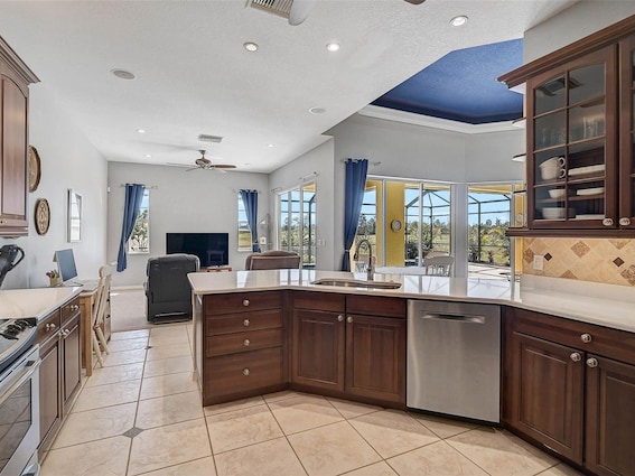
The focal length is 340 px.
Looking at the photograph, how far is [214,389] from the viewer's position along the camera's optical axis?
2568 millimetres

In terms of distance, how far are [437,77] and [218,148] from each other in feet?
13.2

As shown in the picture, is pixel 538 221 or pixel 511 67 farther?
pixel 511 67

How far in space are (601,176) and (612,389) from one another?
119 centimetres

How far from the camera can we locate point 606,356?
5.47 feet

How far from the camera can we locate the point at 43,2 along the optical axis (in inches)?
92.2

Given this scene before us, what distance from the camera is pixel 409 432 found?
7.43ft

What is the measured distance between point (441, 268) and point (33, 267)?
16.0 ft

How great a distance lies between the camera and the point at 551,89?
229 cm

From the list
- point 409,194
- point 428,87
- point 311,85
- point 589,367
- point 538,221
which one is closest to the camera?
point 589,367

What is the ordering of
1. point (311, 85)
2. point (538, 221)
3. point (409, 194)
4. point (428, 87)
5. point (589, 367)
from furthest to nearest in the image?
point (409, 194), point (428, 87), point (311, 85), point (538, 221), point (589, 367)

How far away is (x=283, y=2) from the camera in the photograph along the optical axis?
86.5 inches

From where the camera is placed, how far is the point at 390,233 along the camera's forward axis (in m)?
6.12

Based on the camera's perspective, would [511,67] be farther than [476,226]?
No

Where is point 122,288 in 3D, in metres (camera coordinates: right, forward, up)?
(-4.51, 7.96, -1.17)

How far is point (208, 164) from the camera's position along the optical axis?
6.56 metres

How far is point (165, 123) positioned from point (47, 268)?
2.43 meters

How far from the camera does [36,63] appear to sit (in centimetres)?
320

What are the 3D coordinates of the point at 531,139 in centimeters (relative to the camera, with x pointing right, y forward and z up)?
(151, 239, 70)

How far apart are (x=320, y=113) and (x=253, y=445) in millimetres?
3743

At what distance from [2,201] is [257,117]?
3070 mm

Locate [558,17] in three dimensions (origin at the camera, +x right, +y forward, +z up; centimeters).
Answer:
(176, 247, 161)

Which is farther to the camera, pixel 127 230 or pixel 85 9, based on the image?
pixel 127 230
